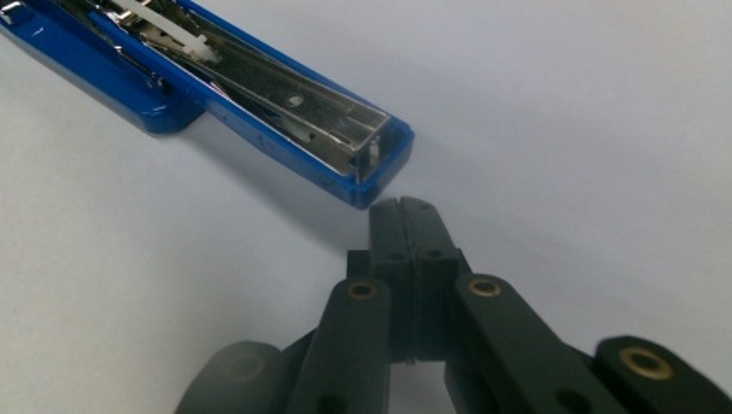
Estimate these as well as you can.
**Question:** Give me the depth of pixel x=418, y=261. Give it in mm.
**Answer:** 76mm.

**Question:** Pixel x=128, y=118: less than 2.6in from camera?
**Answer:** No.

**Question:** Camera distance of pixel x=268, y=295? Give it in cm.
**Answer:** I'd say 11.2cm.

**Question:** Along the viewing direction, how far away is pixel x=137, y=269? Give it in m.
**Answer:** About 0.116m from the camera.

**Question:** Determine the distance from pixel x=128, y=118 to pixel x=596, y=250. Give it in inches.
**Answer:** Best guess: 6.7in.

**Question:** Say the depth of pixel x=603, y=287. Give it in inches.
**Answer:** 4.5in or so.

